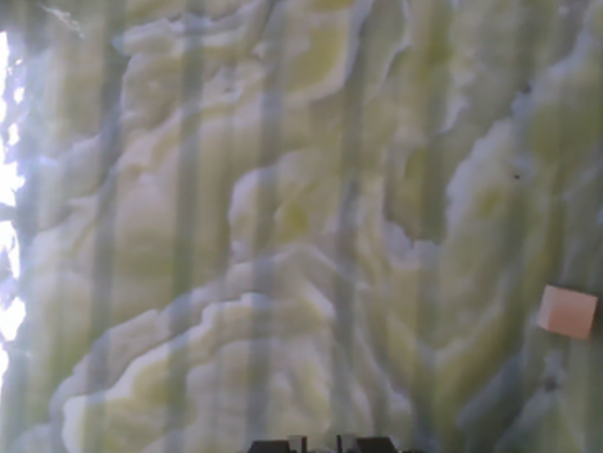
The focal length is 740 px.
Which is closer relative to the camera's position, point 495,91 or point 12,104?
point 495,91

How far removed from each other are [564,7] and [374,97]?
3.65 inches

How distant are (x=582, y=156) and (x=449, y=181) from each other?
5.9cm

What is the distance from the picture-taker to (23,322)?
35.6 cm

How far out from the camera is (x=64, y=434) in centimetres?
35.1

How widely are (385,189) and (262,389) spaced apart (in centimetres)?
10.8

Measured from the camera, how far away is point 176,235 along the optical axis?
1.140ft

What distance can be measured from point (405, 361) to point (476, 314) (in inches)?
1.51

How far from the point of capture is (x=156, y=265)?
348 millimetres

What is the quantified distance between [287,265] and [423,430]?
97mm

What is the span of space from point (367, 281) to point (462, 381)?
0.202 feet

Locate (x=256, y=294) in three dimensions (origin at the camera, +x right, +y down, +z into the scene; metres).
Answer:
(-0.021, 0.031, 0.341)

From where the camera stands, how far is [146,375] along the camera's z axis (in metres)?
0.347

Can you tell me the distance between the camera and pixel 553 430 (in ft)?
1.056

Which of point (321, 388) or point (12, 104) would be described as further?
point (12, 104)

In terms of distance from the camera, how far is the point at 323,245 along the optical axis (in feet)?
1.110

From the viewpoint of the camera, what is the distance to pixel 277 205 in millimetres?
342

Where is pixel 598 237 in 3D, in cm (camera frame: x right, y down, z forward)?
(13.1, 0.5, 32.2)

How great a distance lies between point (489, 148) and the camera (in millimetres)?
329

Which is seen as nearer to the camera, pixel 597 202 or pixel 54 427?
pixel 597 202

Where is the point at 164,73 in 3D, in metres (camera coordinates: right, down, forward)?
(-0.064, -0.071, 0.351)
